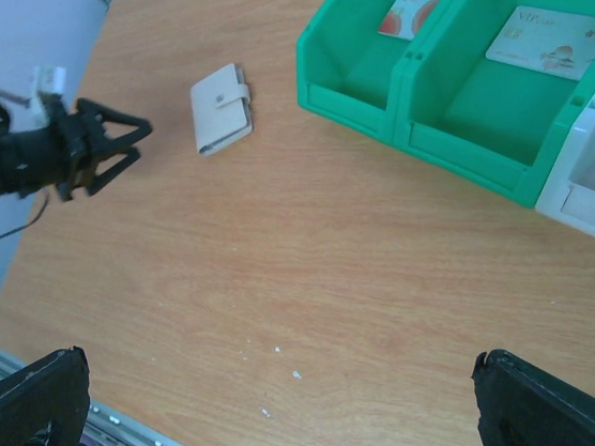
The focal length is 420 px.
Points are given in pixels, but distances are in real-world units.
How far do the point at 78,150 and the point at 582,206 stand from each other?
40.3 cm

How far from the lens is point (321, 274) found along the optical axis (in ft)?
1.289

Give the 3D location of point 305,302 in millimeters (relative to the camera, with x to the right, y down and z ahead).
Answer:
(7, 73, 392)

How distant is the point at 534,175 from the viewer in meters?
0.282

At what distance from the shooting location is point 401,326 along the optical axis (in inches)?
13.56

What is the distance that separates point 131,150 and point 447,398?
0.416 metres

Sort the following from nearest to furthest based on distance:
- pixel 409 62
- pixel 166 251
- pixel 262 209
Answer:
pixel 409 62 → pixel 262 209 → pixel 166 251

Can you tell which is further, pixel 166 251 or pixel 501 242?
pixel 166 251

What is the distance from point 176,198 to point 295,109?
185 mm

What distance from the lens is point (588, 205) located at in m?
0.271

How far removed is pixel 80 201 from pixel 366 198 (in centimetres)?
45.2

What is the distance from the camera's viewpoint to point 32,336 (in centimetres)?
57.5

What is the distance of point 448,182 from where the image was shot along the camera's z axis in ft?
1.193

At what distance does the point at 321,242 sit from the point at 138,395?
26.5 cm

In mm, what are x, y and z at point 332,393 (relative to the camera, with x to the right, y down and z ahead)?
(29, 143, 354)

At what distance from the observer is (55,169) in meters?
0.397

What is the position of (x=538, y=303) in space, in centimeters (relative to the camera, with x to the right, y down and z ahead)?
(17.1, 5.7, 30.5)

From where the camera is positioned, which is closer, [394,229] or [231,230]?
[394,229]

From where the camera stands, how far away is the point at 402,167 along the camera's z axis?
388mm

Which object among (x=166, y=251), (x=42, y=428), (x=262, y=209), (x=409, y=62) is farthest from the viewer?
(x=166, y=251)

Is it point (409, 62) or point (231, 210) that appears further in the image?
point (231, 210)

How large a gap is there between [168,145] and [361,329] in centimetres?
36.1

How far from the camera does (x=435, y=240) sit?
35.4 centimetres
